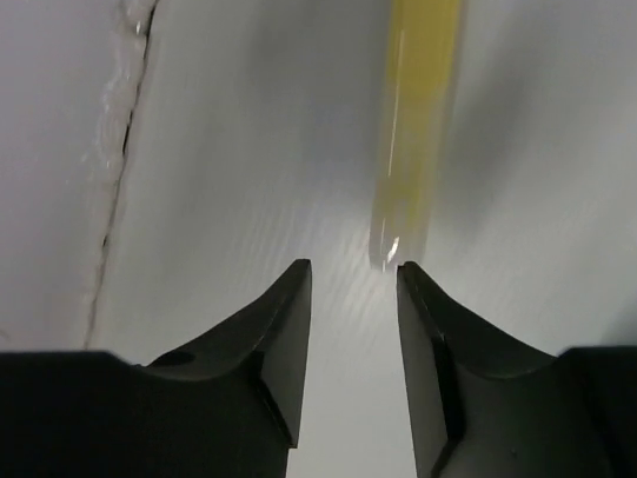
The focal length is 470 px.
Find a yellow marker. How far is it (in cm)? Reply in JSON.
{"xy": [425, 17], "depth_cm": 16.8}
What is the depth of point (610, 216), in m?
0.191
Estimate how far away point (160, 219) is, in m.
0.207
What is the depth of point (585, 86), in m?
0.176
